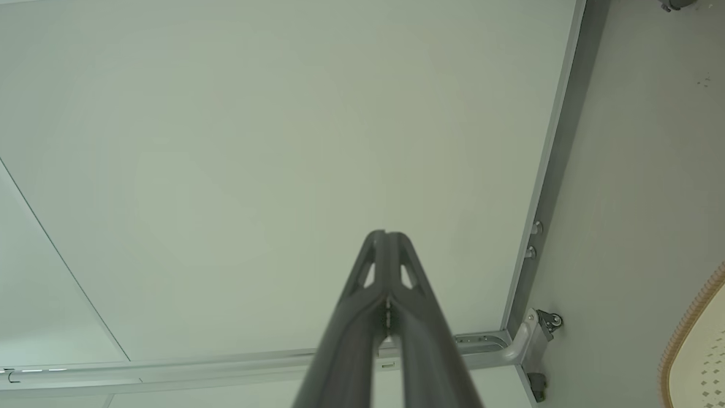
Let me check the distance from the surface at (587, 200) to the surface at (233, 176). Roughly is fine. Spell it out. Seven hundred seventy-two millimetres
Quick one: the surface at (71, 342) nearer the lens than the surface at (637, 327)? Reply YES or NO. NO
Which is nearer in depth, the surface at (490, 259) or the surface at (720, 366)? The surface at (720, 366)
What's the spatial distance between the surface at (490, 259) and the surface at (637, 327)? Roughly is fine. Spell it out. Three hundred sixty-eight millimetres
